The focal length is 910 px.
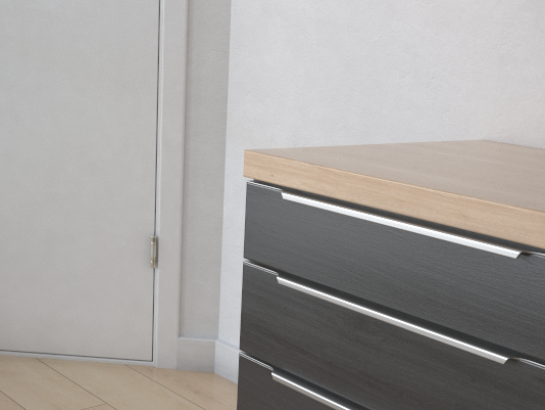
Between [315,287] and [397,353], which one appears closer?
[397,353]

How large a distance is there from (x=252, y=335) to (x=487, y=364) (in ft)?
1.50

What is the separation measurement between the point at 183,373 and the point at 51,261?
476mm

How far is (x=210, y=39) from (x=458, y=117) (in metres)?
0.81

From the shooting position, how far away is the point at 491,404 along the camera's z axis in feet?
3.51

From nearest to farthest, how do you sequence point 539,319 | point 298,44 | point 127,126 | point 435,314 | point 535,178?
point 539,319 < point 435,314 < point 535,178 < point 298,44 < point 127,126

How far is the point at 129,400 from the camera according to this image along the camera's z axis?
2302 millimetres

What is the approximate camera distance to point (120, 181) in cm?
246

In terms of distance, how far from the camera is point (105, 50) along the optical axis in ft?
7.89

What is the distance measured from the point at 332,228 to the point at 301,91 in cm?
96

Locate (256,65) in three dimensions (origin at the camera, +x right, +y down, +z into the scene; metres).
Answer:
(-0.04, -0.35, 2.30)

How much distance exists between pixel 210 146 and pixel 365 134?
1.80ft

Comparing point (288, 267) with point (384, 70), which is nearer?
point (288, 267)

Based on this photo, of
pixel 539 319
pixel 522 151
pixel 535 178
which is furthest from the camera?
pixel 522 151

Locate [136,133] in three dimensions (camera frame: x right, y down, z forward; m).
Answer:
(-0.36, -0.19, 2.44)

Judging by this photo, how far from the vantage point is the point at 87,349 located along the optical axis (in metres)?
2.56

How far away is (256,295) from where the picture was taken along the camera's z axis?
4.61 ft

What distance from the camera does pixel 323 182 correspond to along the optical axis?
1.27 metres

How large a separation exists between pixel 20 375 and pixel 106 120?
0.72m

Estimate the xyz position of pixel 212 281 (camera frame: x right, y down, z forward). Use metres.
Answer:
(-0.16, 0.21, 2.49)

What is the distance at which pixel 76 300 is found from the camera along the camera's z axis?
2.53m

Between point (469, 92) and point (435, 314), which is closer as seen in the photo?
point (435, 314)

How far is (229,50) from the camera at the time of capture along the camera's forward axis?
93.6 inches
